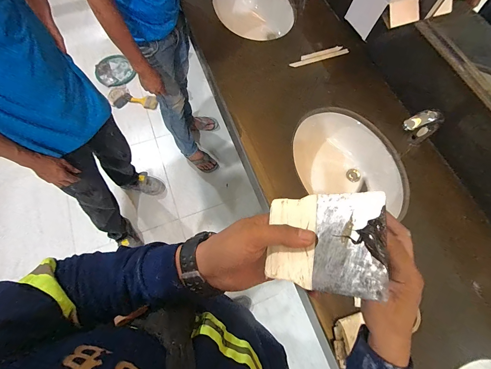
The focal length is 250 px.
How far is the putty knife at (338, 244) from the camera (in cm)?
23.1
